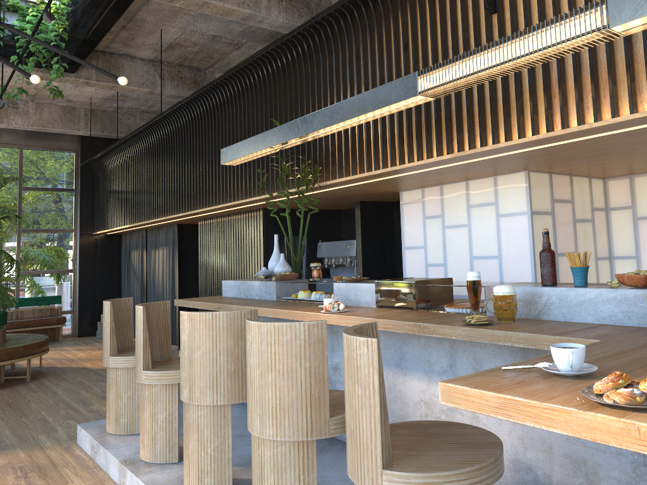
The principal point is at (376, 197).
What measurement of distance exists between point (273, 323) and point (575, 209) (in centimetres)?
352

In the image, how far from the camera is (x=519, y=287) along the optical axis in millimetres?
2728

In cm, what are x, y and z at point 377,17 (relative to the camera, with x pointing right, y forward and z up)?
(0, 459, 148)

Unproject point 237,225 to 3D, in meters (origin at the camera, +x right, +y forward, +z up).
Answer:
(-1.89, 7.57, -0.38)

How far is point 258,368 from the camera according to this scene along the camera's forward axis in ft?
7.86

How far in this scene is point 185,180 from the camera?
775 cm

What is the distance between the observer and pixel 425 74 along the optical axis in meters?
3.30

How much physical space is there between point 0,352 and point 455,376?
19.6 ft

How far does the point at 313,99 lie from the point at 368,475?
4022mm

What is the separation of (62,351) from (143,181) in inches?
124

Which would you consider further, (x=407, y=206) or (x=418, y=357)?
(x=407, y=206)

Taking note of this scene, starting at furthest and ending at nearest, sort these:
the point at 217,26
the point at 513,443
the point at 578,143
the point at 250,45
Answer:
the point at 250,45 > the point at 217,26 > the point at 578,143 > the point at 513,443

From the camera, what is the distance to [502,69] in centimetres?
291

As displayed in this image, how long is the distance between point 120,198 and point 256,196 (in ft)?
16.9

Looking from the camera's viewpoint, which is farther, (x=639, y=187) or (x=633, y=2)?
(x=639, y=187)

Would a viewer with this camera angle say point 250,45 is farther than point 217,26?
Yes

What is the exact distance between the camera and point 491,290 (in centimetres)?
285

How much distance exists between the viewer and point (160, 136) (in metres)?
8.50

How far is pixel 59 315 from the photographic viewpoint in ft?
35.4

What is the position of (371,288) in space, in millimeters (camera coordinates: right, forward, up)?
(-32, 3594, -585)

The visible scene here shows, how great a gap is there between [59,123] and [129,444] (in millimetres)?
8575

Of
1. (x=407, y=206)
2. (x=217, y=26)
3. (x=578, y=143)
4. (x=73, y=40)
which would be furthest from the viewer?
(x=217, y=26)

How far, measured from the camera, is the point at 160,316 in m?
3.95
